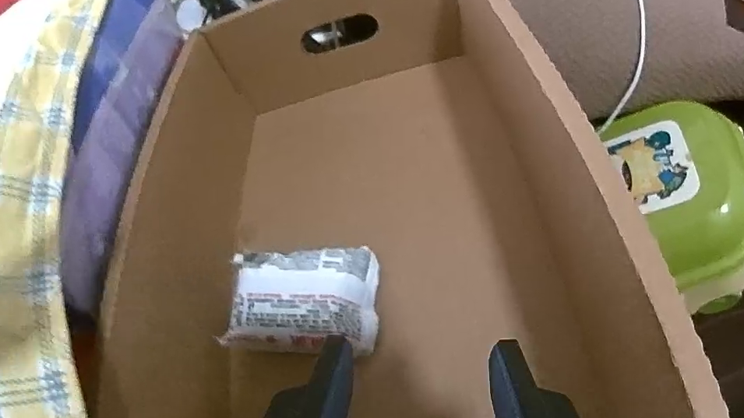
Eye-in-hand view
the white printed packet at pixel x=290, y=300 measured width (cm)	5.9
